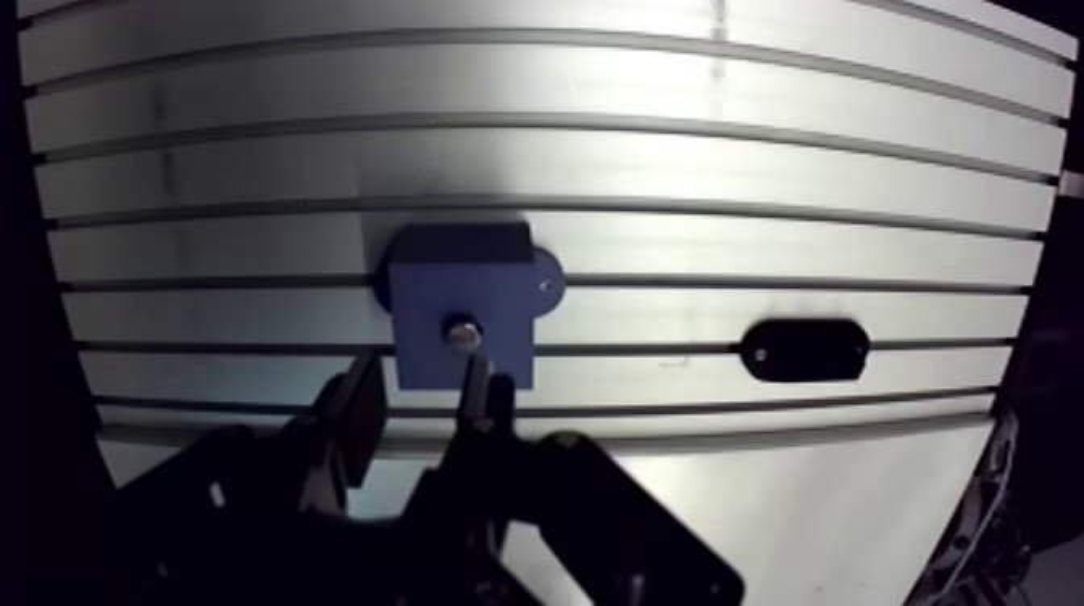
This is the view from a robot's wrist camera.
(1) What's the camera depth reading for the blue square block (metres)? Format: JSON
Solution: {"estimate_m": 0.310}
